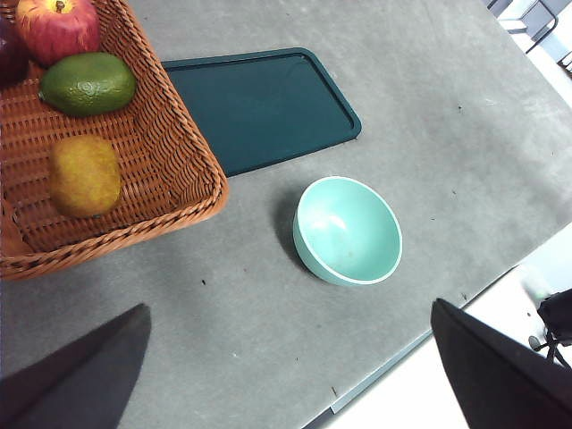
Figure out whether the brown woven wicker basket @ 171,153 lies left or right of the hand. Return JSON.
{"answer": "left"}
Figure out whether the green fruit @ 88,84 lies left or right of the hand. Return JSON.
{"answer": "left"}
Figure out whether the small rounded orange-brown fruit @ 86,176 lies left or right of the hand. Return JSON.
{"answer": "left"}
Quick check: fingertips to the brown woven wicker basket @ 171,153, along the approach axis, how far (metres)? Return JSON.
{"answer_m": 0.281}
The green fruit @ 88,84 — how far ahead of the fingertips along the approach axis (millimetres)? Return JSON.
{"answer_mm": 275}
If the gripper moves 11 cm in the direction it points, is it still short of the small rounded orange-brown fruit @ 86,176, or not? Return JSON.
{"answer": true}
